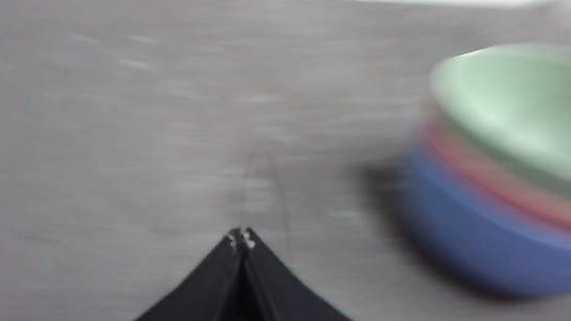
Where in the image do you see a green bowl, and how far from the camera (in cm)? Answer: (513, 102), 34.5 centimetres
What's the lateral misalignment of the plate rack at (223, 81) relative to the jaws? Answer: Not found
